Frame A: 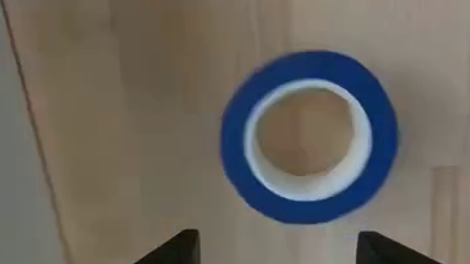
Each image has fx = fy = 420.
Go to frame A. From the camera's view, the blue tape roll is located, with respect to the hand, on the right.
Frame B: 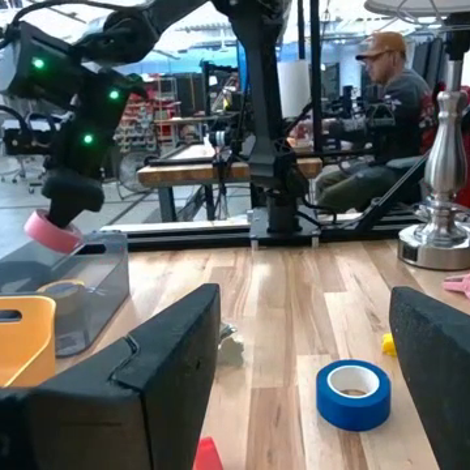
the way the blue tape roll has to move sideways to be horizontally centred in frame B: left.
